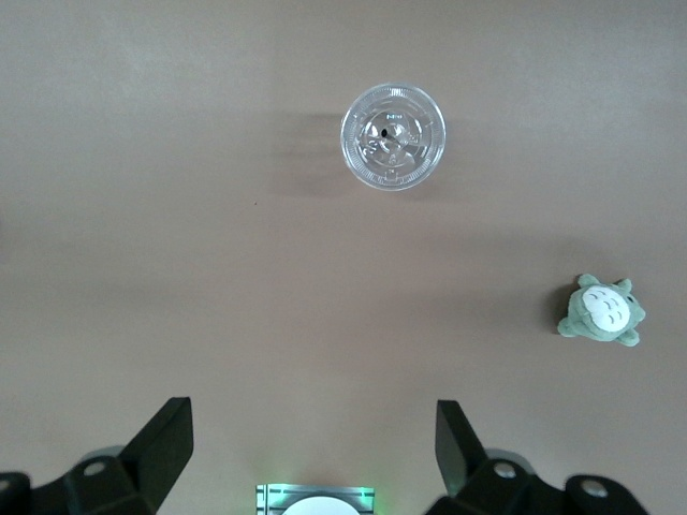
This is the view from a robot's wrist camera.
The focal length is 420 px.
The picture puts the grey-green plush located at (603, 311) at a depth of 53.2 cm.
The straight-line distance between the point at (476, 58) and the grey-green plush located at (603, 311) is 35.9 cm.
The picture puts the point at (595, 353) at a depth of 62.1 cm.
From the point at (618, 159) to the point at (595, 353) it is 28.6 cm.
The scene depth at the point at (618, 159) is 53.9 cm.
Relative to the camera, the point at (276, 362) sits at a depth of 61.5 cm.
